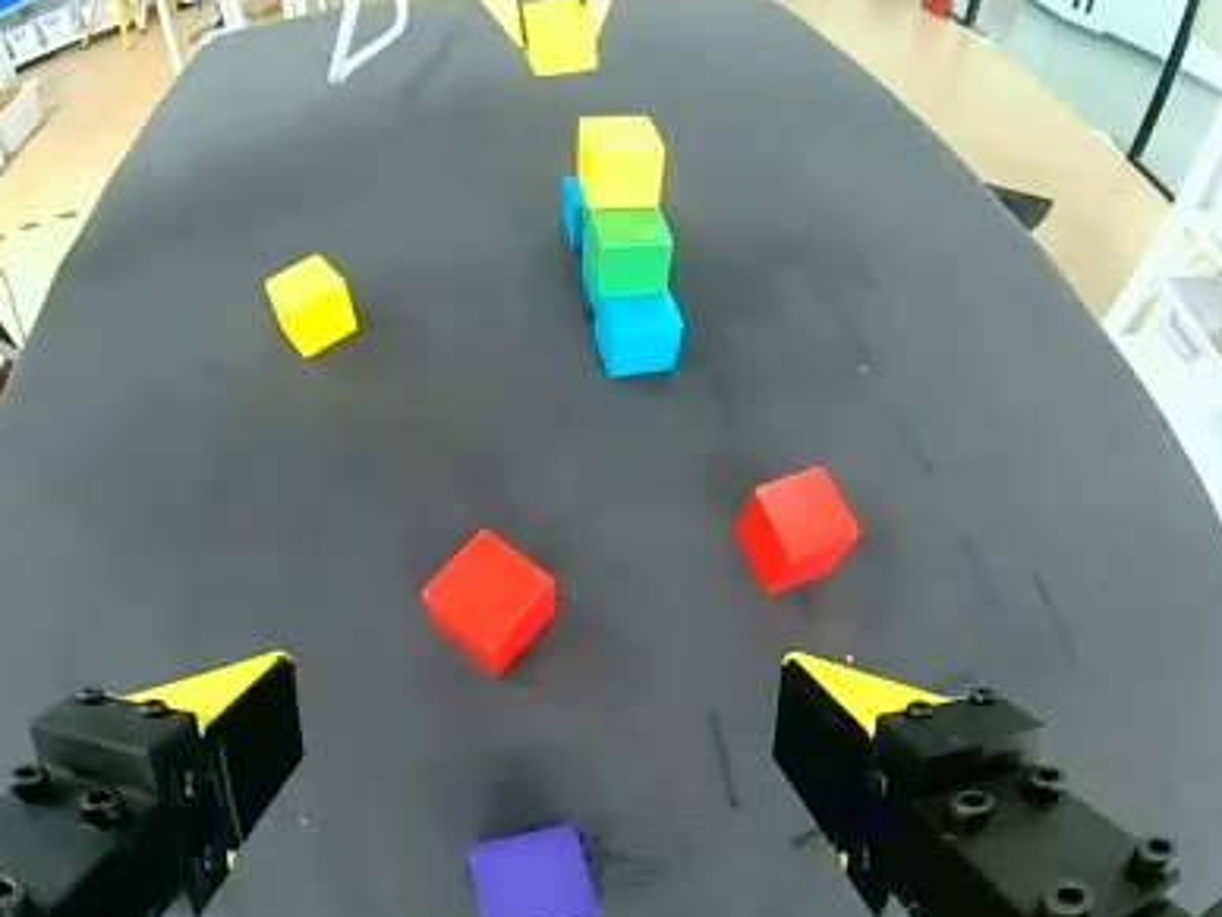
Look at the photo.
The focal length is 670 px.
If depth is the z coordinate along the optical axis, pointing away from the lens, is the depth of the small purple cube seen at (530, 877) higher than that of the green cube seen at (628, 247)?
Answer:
No.
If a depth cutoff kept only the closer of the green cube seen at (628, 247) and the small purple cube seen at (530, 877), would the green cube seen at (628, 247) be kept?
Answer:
No.
